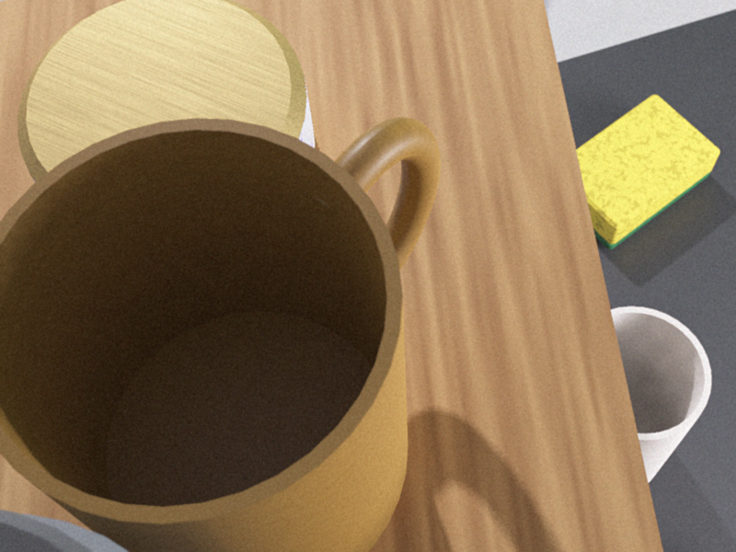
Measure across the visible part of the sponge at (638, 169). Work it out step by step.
Actual size ≈ 6.2 cm
Opposite edges: (608, 128), (666, 206)
Size in pixels = √((666 − 608)² + (206 − 128)²) = 97 px
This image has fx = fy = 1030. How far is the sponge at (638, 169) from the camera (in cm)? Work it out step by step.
Distance from the camera = focal length × actual size ÷ size in pixels = 1030 × 6.2 ÷ 97 = 65.8 cm
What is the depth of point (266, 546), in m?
0.208
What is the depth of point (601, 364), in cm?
29.2
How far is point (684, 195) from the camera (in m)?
0.669
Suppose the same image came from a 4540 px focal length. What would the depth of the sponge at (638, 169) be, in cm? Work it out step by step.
Distance from the camera = focal length × actual size ÷ size in pixels = 4540 × 6.2 ÷ 97 = 290.2 cm
